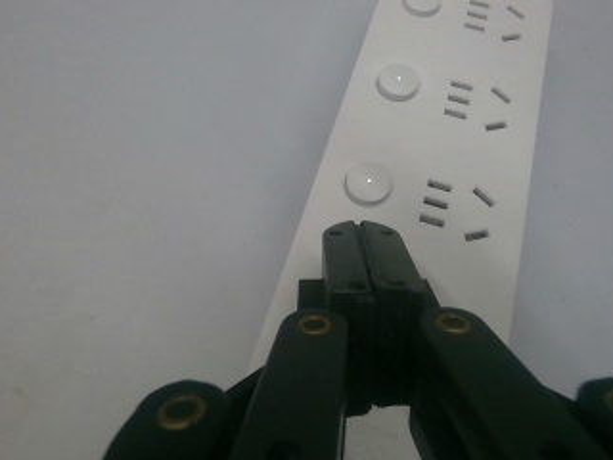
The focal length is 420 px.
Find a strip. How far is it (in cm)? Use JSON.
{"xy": [456, 135], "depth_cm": 13.5}
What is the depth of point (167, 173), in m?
0.163
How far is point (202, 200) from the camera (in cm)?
15.9
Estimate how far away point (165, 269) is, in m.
0.149
